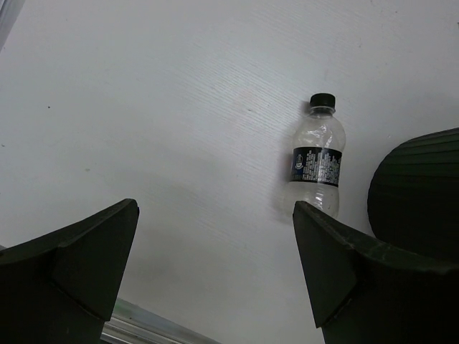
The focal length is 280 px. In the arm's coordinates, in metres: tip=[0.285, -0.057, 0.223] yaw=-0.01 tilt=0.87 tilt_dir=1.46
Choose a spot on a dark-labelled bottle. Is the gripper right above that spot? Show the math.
Dark-labelled bottle: at (315, 172)
Where the gripper would land: (202, 184)
Error right in the image ~ 0.124 m
Error up in the image ~ 0.016 m
Image right, in the arm's axes = (cos(yaw), sin(yaw)) = (cos(-0.01), sin(-0.01)) = (1.000, -0.010)
Image up, in the arm's axes = (-sin(yaw), cos(yaw)) = (0.010, 1.000)
Move = error right * image right + error up * image up = 0.124 * (1.000, -0.010) + 0.016 * (0.010, 1.000) = (0.124, 0.015) m
Target = tip + move = (0.285, -0.057) + (0.124, 0.015) = (0.409, -0.042) m
Distance to move = sqrt(0.124**2 + 0.015**2) = 0.125 m
Lined up (within 0.02 m)? 0.125 >= 0.02, so no
